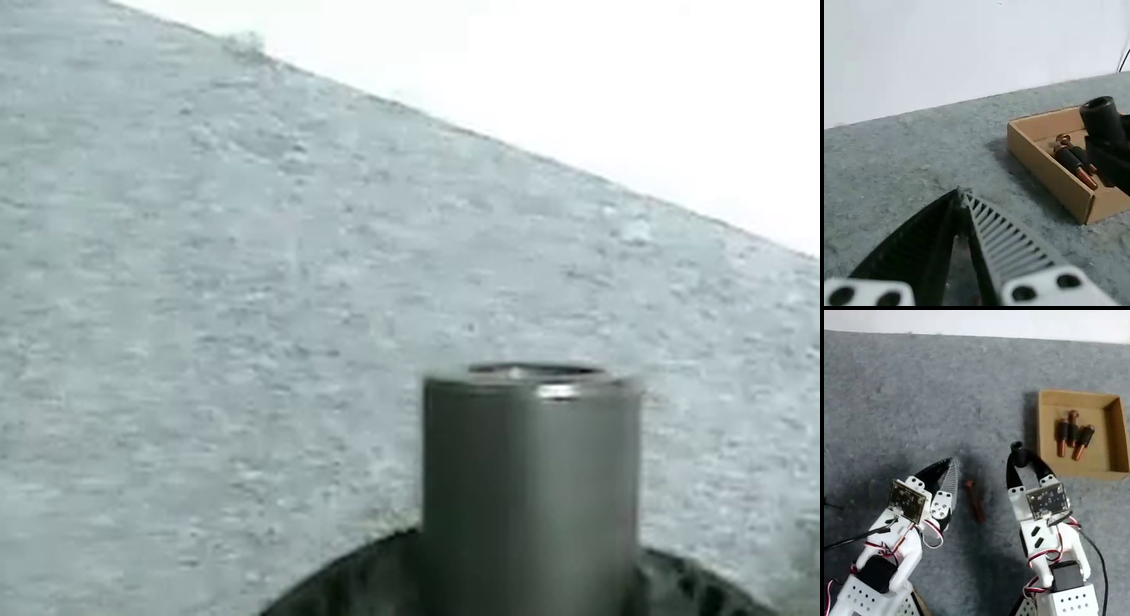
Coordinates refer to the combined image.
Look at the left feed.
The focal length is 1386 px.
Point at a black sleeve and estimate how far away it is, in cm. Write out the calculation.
Pixel: (525, 567)
Opposite edges: (423, 590), (629, 590)
Size in pixels = 629 - 423 = 206 px
True size ≈ 1.8 cm
Depth = focal length × true size / size in pixels = 1386 × 1.8 / 206 = 12.1 cm
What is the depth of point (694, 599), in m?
0.121
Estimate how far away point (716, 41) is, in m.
0.447
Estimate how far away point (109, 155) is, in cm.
40.9
